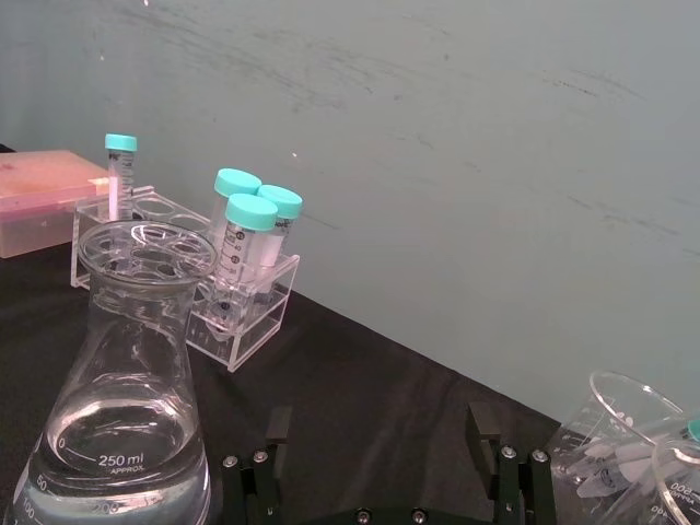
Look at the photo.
sensor-to-spot at [280, 324] distance	0.391 meters
far object the spot at [83, 203] vs the spot at [164, 37]	the spot at [164, 37]
proximity winner the spot at [655, 401] vs the spot at [372, 282]	the spot at [655, 401]
